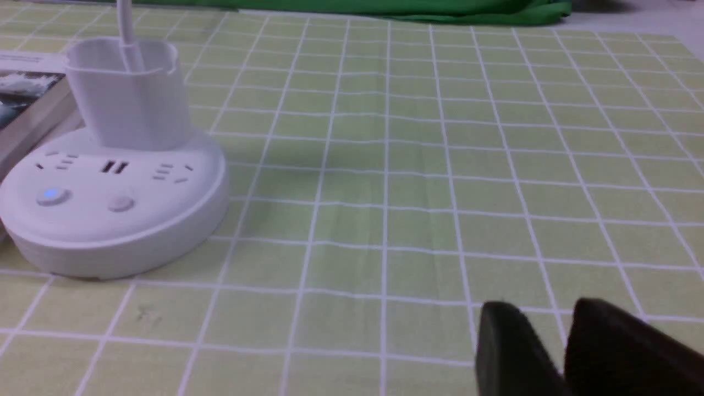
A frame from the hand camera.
Of the two, point column 93, row 326 and point column 407, row 254, the one nearest the camera is point column 93, row 326.
Point column 297, row 28 sits 58.8 centimetres from the camera.
Straight-line distance, point column 93, row 326 to point column 397, row 266: 17.2 centimetres.
Measured from the camera, the closer of point column 397, row 266 and point column 586, row 72 is point column 397, row 266.
Measured from the camera, point column 214, row 318 is 27.5 centimetres away.
From the viewpoint of this photo, point column 207, row 52 is 53.2 centimetres away.
A straight line from point column 297, row 28 to point column 207, row 52 would be 11.4 centimetres long.
